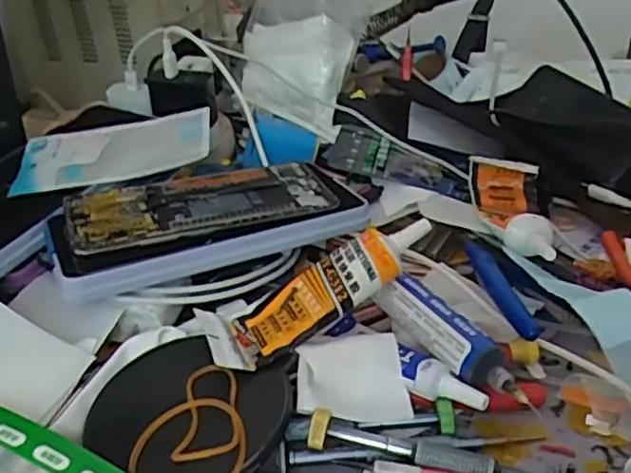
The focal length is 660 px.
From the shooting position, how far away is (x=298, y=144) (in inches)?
20.81

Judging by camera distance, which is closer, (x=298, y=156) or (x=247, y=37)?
(x=298, y=156)

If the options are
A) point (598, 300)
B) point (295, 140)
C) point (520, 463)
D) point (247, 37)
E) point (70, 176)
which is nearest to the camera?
point (520, 463)

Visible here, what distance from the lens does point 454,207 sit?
1.492 feet

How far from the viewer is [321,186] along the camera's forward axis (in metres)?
0.442

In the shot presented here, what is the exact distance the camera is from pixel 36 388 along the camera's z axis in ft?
1.089

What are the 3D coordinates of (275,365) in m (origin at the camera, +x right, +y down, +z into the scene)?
(-0.020, 0.065, 0.333)

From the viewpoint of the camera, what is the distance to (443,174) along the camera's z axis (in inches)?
19.45

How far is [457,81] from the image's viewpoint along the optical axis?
648 mm

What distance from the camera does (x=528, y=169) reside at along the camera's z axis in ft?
1.479

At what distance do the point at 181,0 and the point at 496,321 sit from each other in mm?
441

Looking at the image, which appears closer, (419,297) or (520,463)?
(520,463)

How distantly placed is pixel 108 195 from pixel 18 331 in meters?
0.108

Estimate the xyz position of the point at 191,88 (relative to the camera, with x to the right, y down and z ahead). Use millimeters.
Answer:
(-100, -119, 536)

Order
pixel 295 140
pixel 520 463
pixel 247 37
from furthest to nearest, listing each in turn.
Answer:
pixel 247 37, pixel 295 140, pixel 520 463

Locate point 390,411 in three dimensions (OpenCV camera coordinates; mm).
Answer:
(36, 85, 323)

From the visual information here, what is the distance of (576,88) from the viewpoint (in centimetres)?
49.4

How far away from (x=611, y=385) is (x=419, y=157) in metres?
0.230

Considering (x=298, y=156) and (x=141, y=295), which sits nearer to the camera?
(x=141, y=295)

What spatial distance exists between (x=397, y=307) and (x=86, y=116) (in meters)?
0.316

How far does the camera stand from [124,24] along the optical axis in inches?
24.32

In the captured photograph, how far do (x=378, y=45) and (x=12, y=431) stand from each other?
504 millimetres

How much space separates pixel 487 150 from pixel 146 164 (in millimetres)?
247
